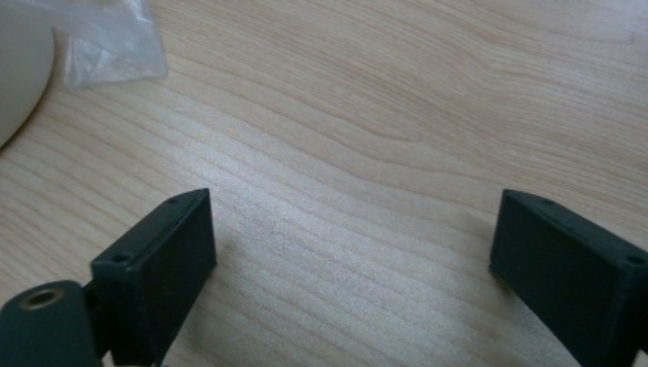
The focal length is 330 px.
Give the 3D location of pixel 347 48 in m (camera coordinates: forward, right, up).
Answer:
(0.138, 0.010, 0.056)

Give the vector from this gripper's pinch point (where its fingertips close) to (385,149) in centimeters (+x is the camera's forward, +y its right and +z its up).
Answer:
(0.5, 1.3, 1.9)

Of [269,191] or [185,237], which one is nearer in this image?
[185,237]

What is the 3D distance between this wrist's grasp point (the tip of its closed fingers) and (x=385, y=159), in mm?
20

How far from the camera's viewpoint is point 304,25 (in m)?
0.144

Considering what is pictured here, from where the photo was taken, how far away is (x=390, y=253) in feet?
0.334

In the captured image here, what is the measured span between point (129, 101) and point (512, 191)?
134 mm

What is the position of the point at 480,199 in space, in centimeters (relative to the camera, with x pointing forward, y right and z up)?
(10.9, 5.2, -0.5)

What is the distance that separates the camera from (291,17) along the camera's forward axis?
0.478 ft

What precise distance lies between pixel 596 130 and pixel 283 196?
0.115m

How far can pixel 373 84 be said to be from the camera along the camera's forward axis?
129mm

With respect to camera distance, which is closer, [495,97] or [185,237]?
[185,237]

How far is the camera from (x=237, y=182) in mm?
112

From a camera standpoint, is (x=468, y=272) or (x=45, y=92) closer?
(x=468, y=272)

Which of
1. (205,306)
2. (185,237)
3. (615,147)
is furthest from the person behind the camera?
(615,147)

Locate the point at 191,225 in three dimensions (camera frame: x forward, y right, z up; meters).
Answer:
(0.075, -0.030, -0.010)

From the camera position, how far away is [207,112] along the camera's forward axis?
125 millimetres

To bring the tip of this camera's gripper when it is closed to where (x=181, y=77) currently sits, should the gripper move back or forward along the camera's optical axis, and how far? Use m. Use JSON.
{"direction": "forward", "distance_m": 0.020}

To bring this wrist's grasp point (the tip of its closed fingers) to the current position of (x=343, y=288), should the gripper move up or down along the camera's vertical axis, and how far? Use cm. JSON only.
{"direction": "down", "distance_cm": 2.4}

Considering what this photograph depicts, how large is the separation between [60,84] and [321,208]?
116 millimetres

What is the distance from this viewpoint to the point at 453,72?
131 mm

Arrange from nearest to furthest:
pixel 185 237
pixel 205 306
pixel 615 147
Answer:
pixel 185 237
pixel 205 306
pixel 615 147

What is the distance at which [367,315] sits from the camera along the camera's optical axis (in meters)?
0.094

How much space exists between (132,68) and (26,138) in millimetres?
45

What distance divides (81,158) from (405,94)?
0.120 m

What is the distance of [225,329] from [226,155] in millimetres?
57

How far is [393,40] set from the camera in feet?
0.456
